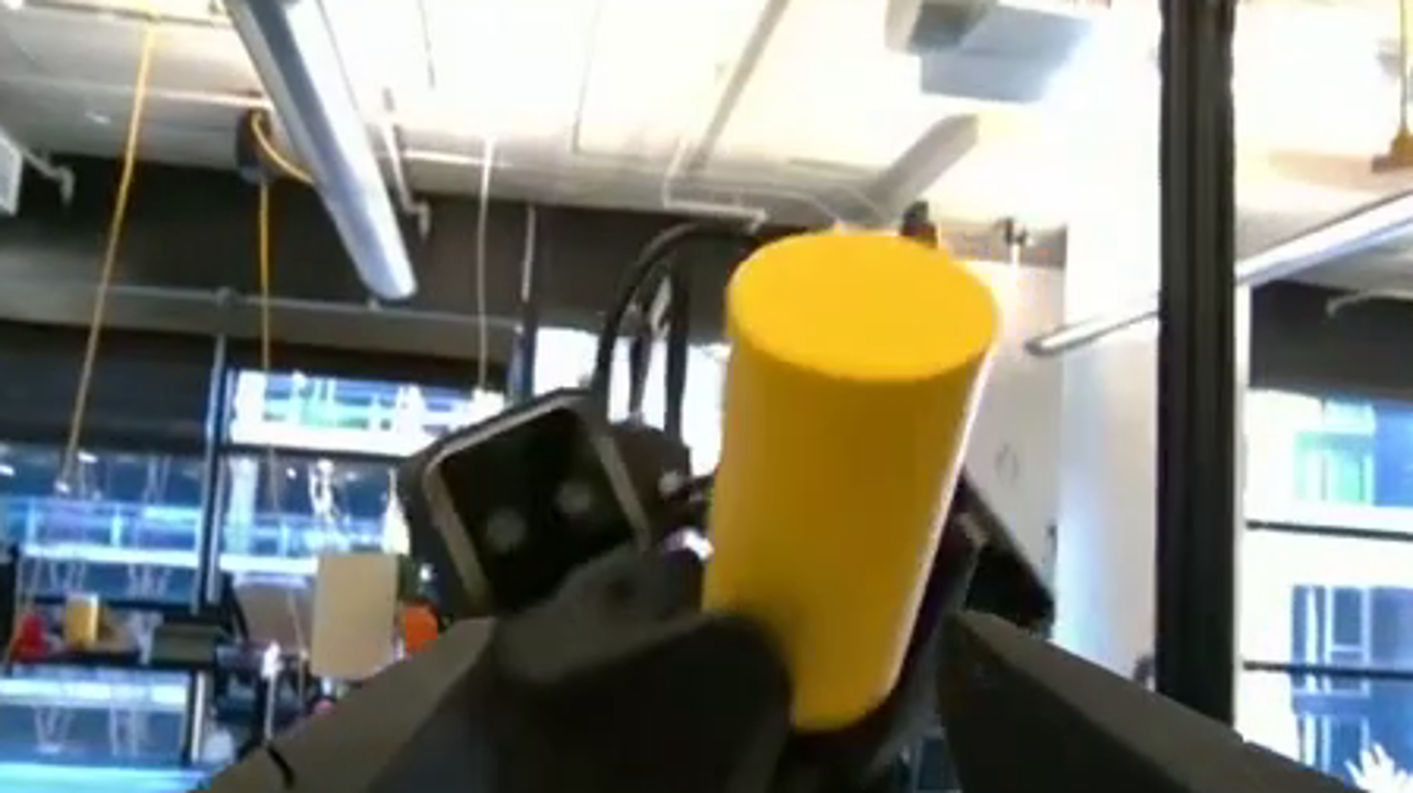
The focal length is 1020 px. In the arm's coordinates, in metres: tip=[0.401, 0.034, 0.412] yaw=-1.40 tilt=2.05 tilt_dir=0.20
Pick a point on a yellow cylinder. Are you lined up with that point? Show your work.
Yellow cylinder: pixel (860, 316)
Where the gripper would land if lowered straight down: (717, 663)
Gap right in the image ≈ 0.013 m
Gap up in the image ≈ -0.006 m (measured in the arm's xy plane; from this camera angle, the point appears above the landing spot)
Image right, in the arm's axes = (cos(yaw), sin(yaw)) = (cos(-1.40), sin(-1.40)) = (0.170, -0.985)
Image up, in the arm's axes = (-sin(yaw), cos(yaw)) = (0.985, 0.170)
Move = gap right · image right + gap up · image up = 0.013 · (0.170, -0.985) + (-0.006) · (0.985, 0.170) = (-0.004, -0.014) m
Goal = tip + move = (0.401, 0.034) + (-0.004, -0.014) = (0.397, 0.020) m
Distance to move = √((-0.004)² + (-0.014)²) = 0.015 m
Lined up (within 0.02 m)? 0.015 < 0.02, so yes
